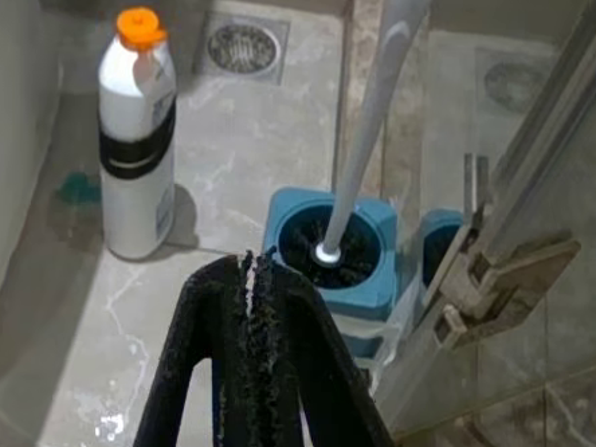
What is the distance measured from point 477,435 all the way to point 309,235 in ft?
0.744

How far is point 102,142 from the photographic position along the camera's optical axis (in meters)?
0.710

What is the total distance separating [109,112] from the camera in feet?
2.241

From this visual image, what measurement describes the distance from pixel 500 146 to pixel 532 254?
60mm

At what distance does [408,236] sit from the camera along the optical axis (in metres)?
0.689

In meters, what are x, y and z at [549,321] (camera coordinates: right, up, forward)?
(0.165, -0.068, 0.615)

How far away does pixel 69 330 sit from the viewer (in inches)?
30.41

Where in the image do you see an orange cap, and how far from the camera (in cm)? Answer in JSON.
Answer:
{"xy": [138, 27], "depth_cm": 64.3}

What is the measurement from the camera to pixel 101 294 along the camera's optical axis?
0.798m

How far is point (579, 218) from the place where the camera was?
482 mm

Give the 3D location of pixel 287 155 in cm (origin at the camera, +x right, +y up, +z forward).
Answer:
(-1.7, 7.0, 93.8)

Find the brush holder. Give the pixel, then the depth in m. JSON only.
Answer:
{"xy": [333, 246], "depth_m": 0.667}

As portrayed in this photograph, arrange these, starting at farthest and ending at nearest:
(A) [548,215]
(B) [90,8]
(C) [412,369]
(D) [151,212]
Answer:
(B) [90,8], (D) [151,212], (C) [412,369], (A) [548,215]

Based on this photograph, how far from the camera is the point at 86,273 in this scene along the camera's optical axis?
2.654ft

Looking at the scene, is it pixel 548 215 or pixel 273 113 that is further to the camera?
pixel 273 113

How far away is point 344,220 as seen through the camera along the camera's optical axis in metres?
0.646

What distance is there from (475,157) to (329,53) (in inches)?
20.89

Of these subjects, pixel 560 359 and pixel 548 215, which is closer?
pixel 548 215

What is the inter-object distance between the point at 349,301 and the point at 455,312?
0.124 meters
